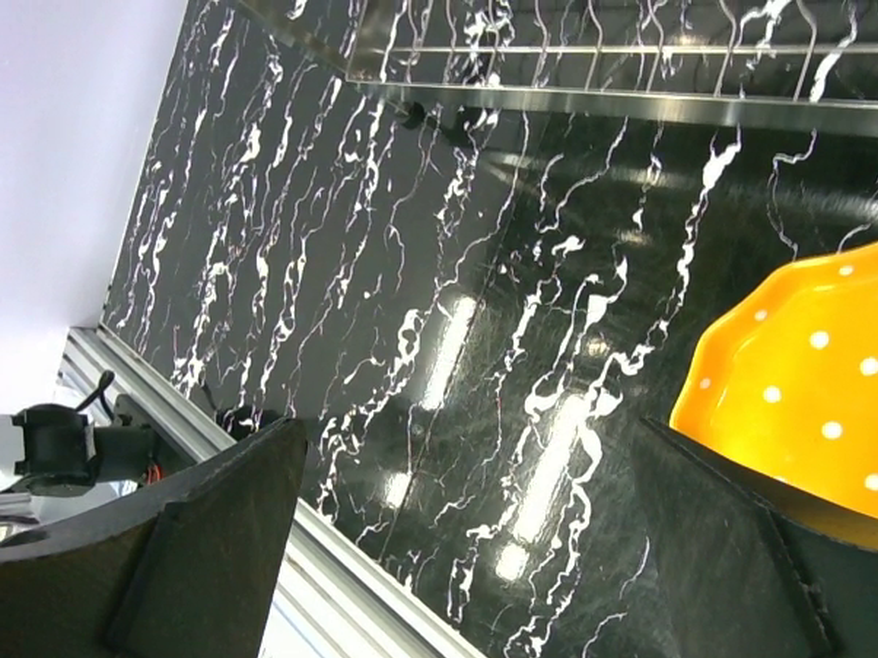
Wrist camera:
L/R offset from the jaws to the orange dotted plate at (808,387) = right 175 millimetres
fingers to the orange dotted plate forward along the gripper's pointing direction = 93 millimetres
